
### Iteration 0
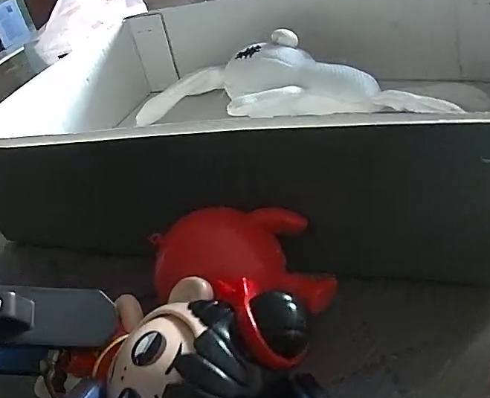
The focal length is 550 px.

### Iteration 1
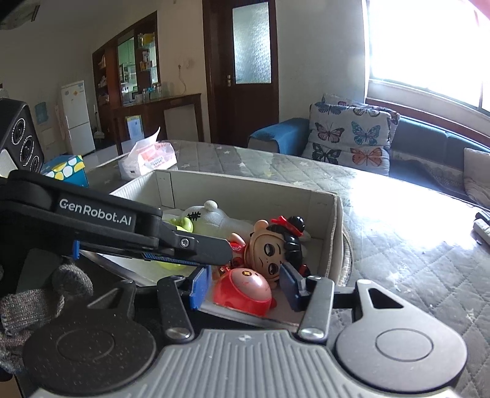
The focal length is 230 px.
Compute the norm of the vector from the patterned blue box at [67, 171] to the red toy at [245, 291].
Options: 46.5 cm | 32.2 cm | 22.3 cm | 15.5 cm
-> 46.5 cm
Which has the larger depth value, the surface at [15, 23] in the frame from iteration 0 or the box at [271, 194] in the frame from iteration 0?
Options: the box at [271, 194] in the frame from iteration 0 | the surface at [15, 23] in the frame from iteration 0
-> the surface at [15, 23] in the frame from iteration 0
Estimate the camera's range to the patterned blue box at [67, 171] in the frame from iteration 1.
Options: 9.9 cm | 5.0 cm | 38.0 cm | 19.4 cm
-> 38.0 cm
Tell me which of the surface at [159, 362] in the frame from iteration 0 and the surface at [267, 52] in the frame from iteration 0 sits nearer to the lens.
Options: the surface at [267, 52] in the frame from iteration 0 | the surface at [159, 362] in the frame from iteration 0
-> the surface at [159, 362] in the frame from iteration 0
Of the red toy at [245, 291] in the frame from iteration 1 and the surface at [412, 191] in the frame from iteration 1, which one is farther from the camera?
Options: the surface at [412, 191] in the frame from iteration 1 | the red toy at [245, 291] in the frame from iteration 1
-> the surface at [412, 191] in the frame from iteration 1
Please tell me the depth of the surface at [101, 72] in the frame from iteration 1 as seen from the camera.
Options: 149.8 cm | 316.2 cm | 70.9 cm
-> 316.2 cm
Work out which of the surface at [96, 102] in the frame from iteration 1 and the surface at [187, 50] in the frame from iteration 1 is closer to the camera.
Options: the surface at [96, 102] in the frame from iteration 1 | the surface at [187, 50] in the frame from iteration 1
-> the surface at [187, 50] in the frame from iteration 1
